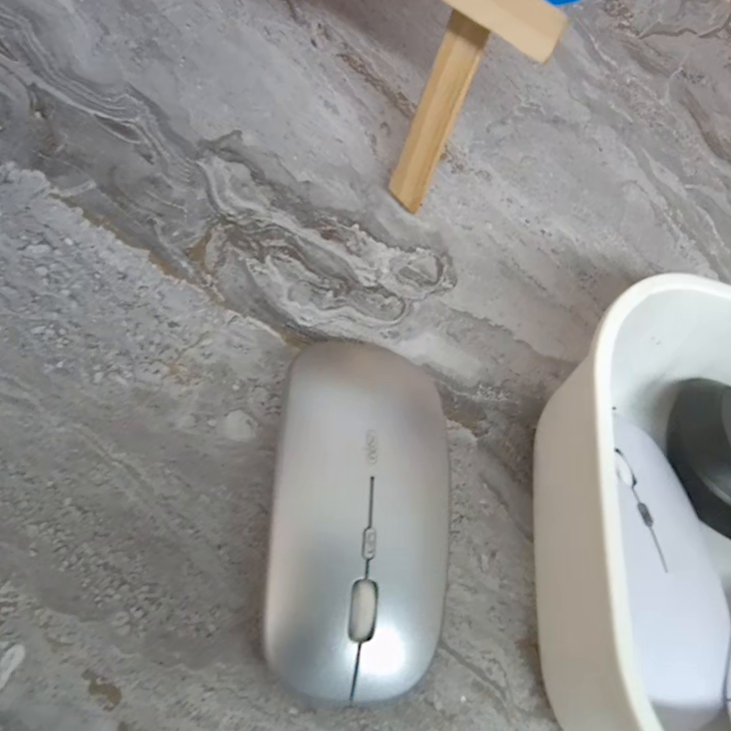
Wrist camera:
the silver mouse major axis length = 0.107 meters.
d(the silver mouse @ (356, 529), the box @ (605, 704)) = 0.083 meters.
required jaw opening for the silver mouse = 0.054 meters.
